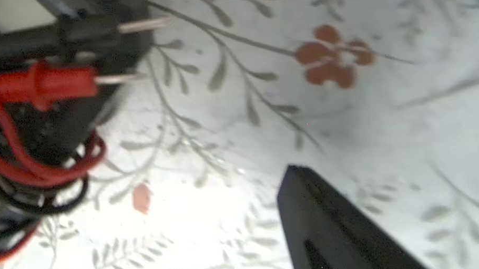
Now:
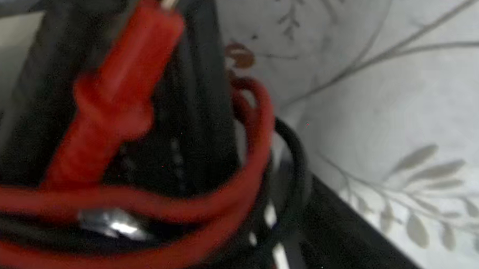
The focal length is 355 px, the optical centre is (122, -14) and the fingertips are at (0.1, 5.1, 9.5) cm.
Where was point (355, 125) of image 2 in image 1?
[471, 140]
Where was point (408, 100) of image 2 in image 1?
out of view
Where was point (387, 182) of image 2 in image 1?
out of view
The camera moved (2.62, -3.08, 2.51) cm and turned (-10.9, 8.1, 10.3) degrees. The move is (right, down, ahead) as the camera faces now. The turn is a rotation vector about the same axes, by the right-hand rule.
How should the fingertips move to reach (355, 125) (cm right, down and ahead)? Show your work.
Same point in image 1: (471, 140)
Lens distortion: small
Without the rotation = (471, 140) rotated by (10.9, -8.1, -10.3) degrees = (385, 3)
Parallax in y = 3 − 125 = -122 px
Pixels from centre = 3 − (-14) = 17 px
Depth = (focal length × move down − pixels from centre × move ahead) / parallax = (355 × (-3.08) − 17 × 2.51) / (-122) = (-1093.4 − 42.67) / (-122) = -1136.07 / (-122) = 9.3 cm
Right of the camera ≈ 6.1 cm
Down from the camera ≈ 3.4 cm
From the fingertips = (right, down, depth) − fingertips = (6.1, 3.4, 9.3) − (0.1, 5.1, 9.5) = (6.0, -1.7, -0.2) cm
Between the fingers? no
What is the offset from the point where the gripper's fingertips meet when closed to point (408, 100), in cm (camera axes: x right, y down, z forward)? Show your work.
Same point in image 1: out of view, so can't triangulate
Depth by eye ≈ 8.8 cm
Right of the camera ≈ 7.1 cm
Down from the camera ≈ 2.6 cm
From the fingertips = (right, down, depth) − fingertips = (7.1, 2.6, 8.8) − (0.1, 5.1, 9.5) = (7.0, -2.5, -0.7) cm
Between the fingers? no
